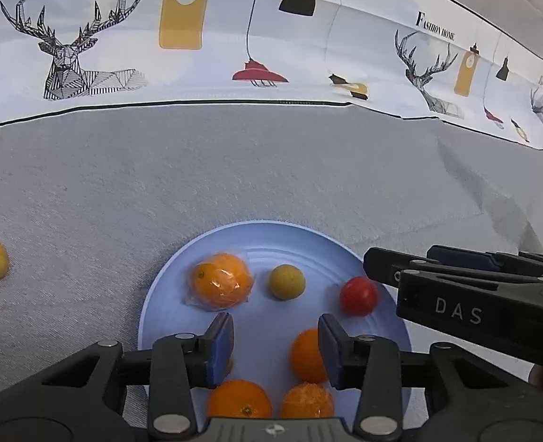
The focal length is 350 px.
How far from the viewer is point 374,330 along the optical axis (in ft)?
0.872

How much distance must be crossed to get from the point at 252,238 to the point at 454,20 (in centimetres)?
63.6

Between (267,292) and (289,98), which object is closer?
(267,292)

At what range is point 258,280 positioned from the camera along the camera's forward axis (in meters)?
0.268

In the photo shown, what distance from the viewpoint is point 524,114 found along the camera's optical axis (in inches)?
32.02

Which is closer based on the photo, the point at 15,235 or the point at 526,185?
the point at 15,235

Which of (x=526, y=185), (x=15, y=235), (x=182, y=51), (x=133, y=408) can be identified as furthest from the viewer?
(x=526, y=185)

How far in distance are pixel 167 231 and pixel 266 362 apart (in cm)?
12.7

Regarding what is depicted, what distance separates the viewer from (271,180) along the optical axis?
0.341 metres

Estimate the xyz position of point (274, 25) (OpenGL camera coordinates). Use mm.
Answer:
(3, 292, -469)

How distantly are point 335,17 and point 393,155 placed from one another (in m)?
0.251

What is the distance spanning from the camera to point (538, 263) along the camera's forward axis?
6.16 inches

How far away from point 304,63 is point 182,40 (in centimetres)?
18.8

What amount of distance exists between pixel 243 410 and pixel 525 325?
0.153 m

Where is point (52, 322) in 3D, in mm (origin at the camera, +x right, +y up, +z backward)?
(-150, -67, -199)

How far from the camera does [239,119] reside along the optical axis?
38.2 cm

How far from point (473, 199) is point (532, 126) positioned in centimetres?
65.7

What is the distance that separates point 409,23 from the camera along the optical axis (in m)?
0.536

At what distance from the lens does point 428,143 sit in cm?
49.0

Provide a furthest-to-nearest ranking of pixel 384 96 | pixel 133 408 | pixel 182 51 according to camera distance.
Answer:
pixel 384 96
pixel 182 51
pixel 133 408

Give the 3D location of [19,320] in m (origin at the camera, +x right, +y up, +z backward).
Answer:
(-0.174, -0.065, -0.189)

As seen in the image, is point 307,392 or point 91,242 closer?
point 307,392

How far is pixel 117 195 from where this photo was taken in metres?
0.277
